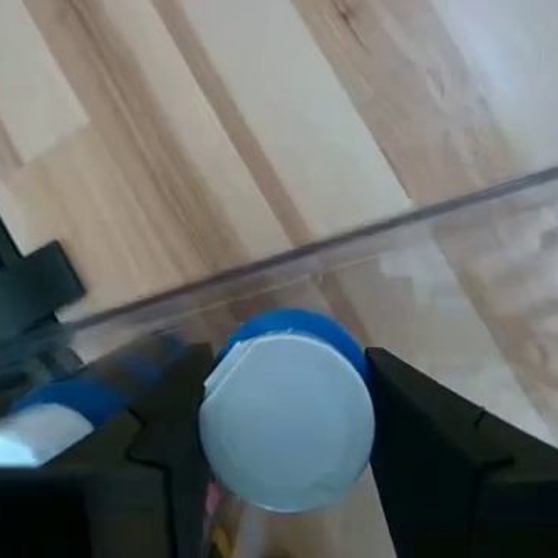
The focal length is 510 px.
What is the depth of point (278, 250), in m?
0.19
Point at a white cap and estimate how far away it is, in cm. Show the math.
Pixel: (287, 413)
Edges: (287, 334), (287, 510)
Size in pixels = 510 - 334 = 176 px
Actual size ≈ 2.6 cm
Depth = focal length × actual size / size in pixels = 510 × 2.6 / 176 = 7.5 cm
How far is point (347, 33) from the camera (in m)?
0.18
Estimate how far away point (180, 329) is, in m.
0.20
